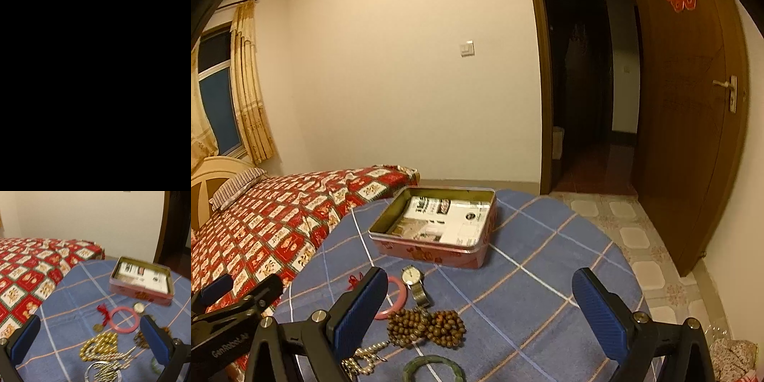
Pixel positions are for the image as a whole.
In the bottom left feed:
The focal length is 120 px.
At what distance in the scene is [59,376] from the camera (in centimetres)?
16.7

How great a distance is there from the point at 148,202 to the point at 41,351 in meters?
1.49

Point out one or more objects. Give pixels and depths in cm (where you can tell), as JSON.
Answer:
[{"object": "pink bangle", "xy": [123, 321]}, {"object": "open pink tin box", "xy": [141, 281], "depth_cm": 39.2}, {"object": "red-ribbon pendant", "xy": [98, 327], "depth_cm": 26.6}, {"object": "round blue checked table", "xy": [73, 297], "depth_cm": 33.0}]

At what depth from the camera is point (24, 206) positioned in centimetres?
142.9

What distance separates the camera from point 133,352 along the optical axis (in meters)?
0.22

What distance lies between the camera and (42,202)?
133.2cm

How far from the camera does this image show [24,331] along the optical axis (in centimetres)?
7.4

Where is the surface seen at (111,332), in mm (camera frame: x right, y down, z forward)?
(38, 105, 257)

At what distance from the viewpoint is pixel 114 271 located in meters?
0.36

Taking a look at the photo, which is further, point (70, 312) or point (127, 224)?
point (127, 224)

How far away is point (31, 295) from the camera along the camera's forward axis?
34.0 cm

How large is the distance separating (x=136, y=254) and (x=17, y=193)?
2.25 meters

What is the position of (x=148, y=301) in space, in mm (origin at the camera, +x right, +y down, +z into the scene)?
(156, 43, 321)

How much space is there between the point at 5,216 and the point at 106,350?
7.927ft

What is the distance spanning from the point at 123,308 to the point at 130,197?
1.30m

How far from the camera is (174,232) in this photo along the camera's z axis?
2.21 m

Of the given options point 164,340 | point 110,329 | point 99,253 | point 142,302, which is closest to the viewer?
point 164,340

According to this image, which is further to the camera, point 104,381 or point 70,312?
point 70,312
